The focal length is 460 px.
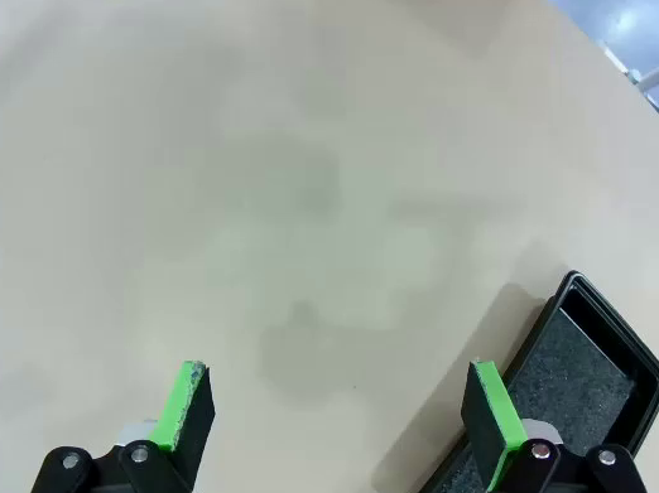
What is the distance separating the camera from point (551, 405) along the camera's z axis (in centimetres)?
25.9

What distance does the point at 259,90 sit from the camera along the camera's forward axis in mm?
265

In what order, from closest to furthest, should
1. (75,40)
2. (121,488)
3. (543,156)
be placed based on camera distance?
(121,488)
(75,40)
(543,156)

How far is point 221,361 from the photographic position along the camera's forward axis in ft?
0.789

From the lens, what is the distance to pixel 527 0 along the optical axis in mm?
316

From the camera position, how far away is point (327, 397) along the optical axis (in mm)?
247

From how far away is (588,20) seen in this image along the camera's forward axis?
125.4 cm

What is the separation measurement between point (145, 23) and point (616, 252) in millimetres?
372

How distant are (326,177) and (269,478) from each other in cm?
17.9

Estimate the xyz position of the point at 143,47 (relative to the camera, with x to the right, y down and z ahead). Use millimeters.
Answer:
(-120, -128, 256)

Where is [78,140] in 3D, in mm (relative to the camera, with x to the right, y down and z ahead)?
(-152, -64, 242)

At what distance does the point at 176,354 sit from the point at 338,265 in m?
0.105

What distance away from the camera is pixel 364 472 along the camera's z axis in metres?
0.245

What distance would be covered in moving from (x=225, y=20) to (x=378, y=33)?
10.3 cm

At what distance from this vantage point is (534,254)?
0.282 metres

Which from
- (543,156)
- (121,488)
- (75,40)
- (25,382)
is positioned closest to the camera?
(121,488)

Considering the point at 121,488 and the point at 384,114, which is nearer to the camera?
the point at 121,488

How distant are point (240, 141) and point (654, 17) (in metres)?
1.975

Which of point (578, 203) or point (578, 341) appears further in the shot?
point (578, 203)

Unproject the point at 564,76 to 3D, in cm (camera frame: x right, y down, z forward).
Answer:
(18.7, -13.4, 31.0)

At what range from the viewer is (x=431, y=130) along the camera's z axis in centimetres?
28.1

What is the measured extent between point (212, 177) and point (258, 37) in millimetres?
99

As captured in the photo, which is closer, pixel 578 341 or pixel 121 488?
pixel 121 488
